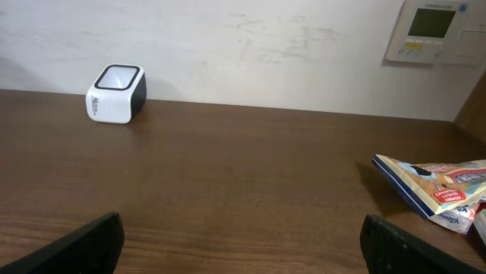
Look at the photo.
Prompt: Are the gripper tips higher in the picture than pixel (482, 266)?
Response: Yes

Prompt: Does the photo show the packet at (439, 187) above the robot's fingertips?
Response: Yes

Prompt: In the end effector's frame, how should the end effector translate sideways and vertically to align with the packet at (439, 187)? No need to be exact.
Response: Right by 23 cm / down by 10 cm

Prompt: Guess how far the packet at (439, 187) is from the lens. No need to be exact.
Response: About 28 cm

